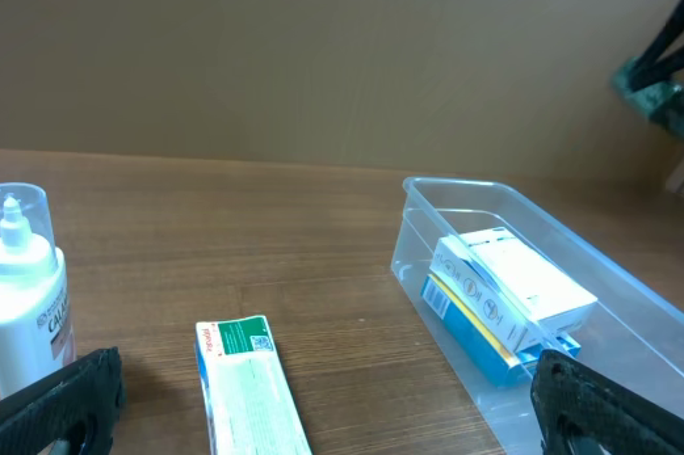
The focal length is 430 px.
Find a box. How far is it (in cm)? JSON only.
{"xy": [506, 282], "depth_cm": 33.1}
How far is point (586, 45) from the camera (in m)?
0.670
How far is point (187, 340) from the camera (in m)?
0.316
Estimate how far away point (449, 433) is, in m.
0.290
